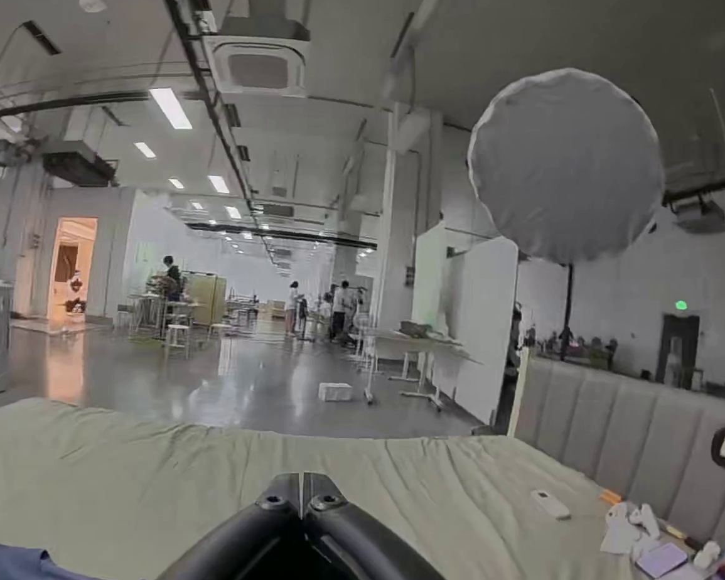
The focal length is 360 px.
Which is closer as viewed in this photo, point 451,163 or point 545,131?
point 545,131

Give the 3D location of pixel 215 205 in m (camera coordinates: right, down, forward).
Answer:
(-3.473, -2.106, 7.992)

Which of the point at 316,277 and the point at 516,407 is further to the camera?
the point at 316,277

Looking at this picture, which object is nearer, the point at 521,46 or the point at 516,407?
the point at 516,407

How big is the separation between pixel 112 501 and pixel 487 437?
1324 mm

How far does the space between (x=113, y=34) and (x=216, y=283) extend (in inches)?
207.62

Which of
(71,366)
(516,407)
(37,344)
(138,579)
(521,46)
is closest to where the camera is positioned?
(138,579)

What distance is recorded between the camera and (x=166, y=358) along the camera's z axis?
427.0cm

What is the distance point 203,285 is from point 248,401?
14.554ft

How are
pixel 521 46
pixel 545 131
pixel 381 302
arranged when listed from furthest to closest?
pixel 381 302
pixel 521 46
pixel 545 131

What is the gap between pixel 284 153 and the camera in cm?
869.0

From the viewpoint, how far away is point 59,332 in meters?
4.416

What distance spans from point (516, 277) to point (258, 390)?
2.771 m

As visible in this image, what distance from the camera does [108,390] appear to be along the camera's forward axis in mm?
2545

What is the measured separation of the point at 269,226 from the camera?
8322 mm

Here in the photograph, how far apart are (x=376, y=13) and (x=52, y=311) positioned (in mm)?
8113

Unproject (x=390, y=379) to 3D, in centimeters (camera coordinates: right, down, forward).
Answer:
(42.5, 129.7, 512.8)

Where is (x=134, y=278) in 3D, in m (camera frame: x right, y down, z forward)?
(-4.719, -0.324, 6.408)

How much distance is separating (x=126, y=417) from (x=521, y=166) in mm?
1772

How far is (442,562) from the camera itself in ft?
1.783

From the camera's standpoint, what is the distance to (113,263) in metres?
6.031

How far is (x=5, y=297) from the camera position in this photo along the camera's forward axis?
1.684 m

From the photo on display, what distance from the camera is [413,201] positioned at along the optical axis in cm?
674.2
